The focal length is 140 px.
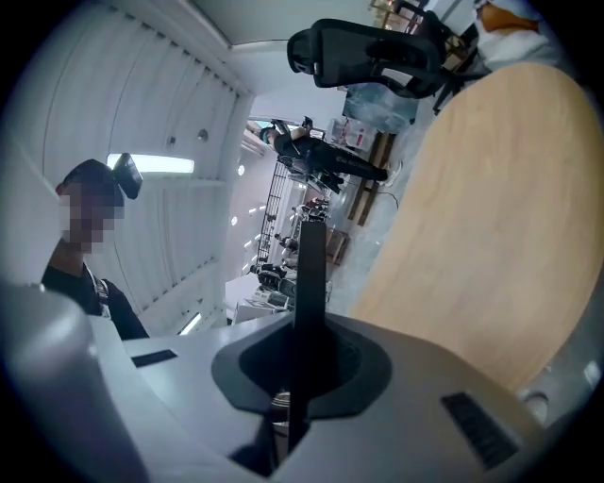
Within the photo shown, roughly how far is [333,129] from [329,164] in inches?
44.68

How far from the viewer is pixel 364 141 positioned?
1803 millimetres

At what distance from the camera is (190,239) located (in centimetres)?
219.8

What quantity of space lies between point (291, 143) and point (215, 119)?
5.887 feet

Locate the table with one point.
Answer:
(480, 226)

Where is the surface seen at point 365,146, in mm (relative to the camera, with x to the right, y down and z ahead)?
(932, -1430, 1833)

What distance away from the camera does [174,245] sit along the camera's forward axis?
1866 millimetres

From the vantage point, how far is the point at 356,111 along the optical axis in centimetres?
135.9

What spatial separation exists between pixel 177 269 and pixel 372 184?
3.43 m

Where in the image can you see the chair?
(377, 47)

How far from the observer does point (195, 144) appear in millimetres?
1674

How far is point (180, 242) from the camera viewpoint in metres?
2.00

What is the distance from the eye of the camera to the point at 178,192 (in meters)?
1.71

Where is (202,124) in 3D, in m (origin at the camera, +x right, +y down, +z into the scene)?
(-1.622, -1.853, 1.605)

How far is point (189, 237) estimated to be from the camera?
2.17 m

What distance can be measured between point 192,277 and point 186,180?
5.930 feet
